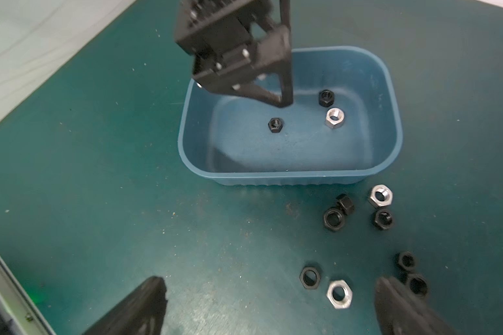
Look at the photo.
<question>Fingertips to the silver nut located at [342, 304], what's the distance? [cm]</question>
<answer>18.3cm.</answer>
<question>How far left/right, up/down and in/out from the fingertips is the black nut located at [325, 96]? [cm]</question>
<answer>8.9cm right, 2.7cm up and 28.2cm forward, gripper frame.</answer>
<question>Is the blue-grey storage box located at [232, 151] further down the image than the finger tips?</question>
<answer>No.</answer>
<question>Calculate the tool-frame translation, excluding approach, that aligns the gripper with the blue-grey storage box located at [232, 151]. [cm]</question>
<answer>It's 5.0cm left and 3.5cm down.</answer>
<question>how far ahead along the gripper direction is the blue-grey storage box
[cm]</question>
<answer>Estimated 23.1cm.</answer>
